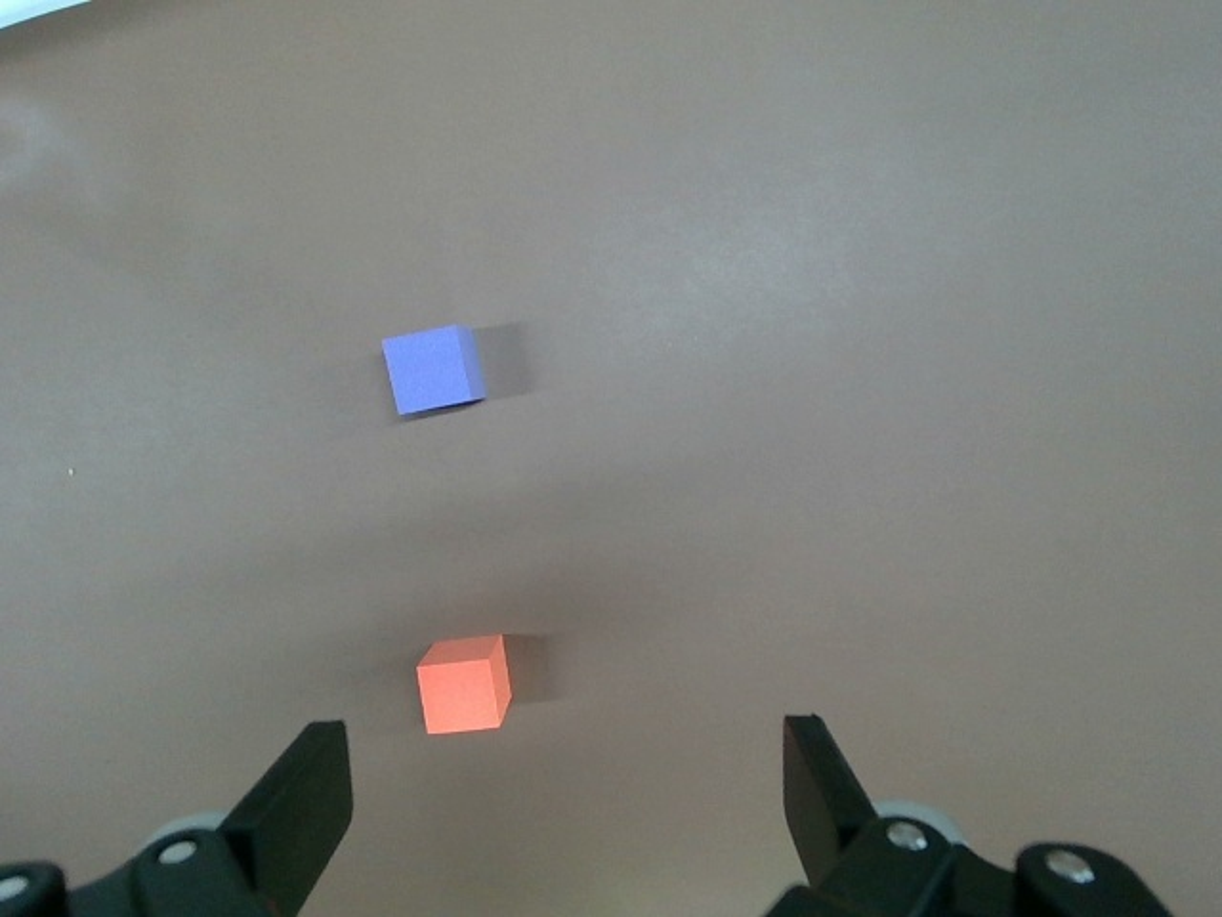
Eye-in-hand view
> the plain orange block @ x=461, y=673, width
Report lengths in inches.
The physical width of the plain orange block @ x=461, y=673 comes out to 2.9 in.
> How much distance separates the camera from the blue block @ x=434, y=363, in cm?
The distance between the lens and the blue block @ x=434, y=363 is 57.6 cm.
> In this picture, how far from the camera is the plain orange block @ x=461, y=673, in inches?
In this image, the depth of the plain orange block @ x=461, y=673 is roughly 24.0 in.
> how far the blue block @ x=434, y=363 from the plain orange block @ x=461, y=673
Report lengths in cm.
A string stretched from the blue block @ x=434, y=363 to the plain orange block @ x=461, y=673 would measure 25.3 cm.
